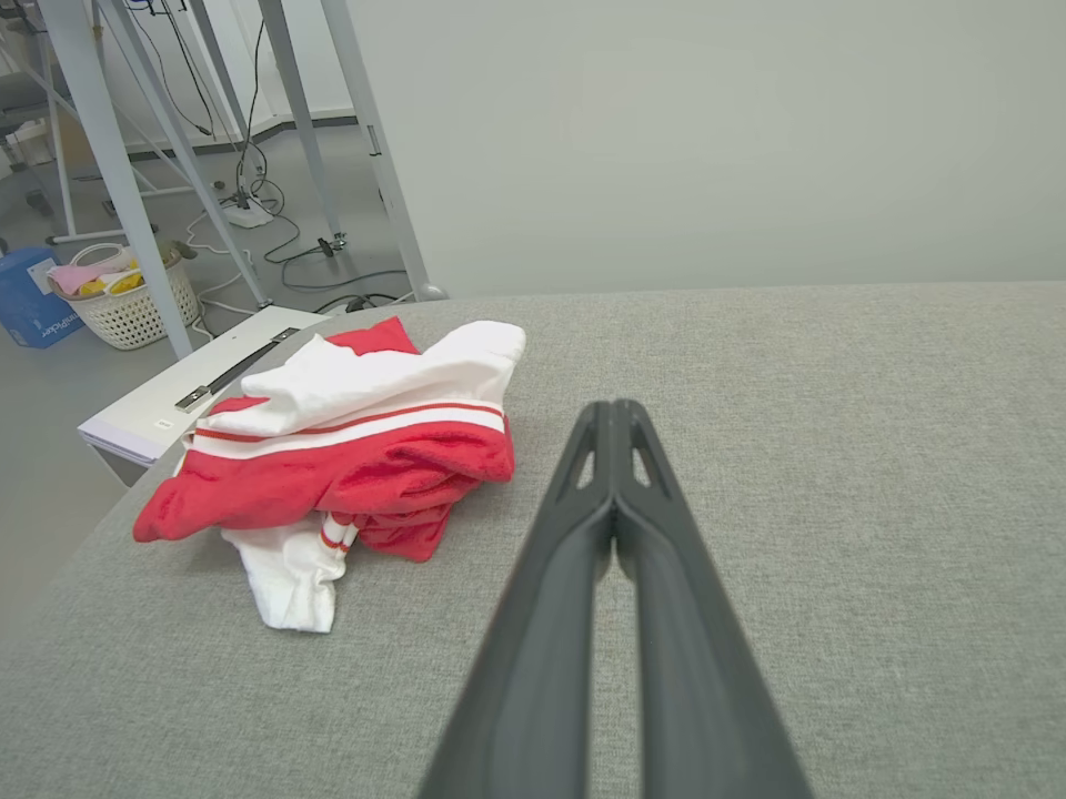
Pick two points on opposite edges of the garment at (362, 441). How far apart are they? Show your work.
True size ≈ 16.1 cm
Edge pixels: (243, 559), (484, 322)
Size in the image = √((484 - 243)² + (559 - 322)²) = 338 px
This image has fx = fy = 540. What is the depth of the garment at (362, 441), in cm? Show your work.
Depth = focal length × true size / size in the image = 540 × 16.1 / 338 = 25.7 cm
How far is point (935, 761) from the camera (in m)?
0.180
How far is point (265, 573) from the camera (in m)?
0.247
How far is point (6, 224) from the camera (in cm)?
186.8
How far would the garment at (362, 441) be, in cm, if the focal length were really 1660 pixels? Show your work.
Depth = focal length × true size / size in the image = 1660 × 16.1 / 338 = 79.1 cm
